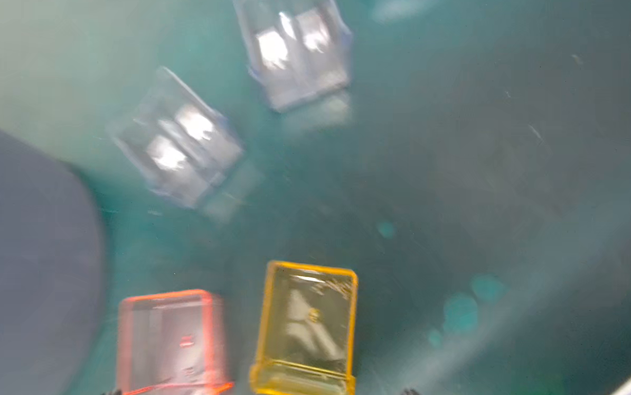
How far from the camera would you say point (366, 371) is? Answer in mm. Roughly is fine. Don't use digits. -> one hundred ninety-five millimetres
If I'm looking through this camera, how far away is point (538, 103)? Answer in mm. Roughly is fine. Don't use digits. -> two hundred eighteen millimetres
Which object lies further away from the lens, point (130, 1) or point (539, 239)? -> point (130, 1)
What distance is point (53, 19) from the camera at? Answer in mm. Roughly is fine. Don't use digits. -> two hundred seventy-four millimetres
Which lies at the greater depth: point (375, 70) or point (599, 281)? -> point (375, 70)
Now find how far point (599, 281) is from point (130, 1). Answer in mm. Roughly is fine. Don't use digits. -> three hundred forty-three millimetres
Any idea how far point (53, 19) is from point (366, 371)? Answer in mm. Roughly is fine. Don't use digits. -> three hundred forty-seven millimetres
